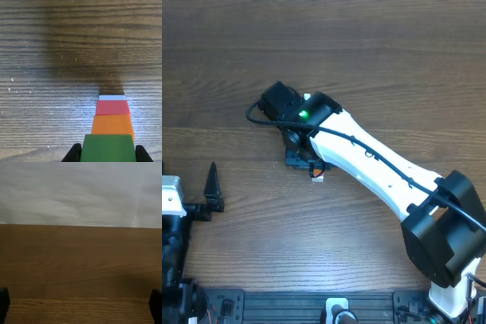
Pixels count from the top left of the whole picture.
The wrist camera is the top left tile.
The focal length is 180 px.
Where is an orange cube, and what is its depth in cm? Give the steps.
Pixel: (113, 125)
Edge pixels: (93, 122), (132, 128)
Size in pixels = √((132 - 93)² + (128 - 122)²) = 39 px
Real size ≈ 2.6 cm
Distance from the camera = focal length · real size / size in pixels = 180 · 2.6 / 39 = 12.0 cm
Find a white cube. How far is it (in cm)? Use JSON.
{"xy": [112, 98], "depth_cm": 16.3}
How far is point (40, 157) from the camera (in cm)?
20.4
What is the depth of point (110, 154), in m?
0.083
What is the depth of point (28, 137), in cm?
19.5
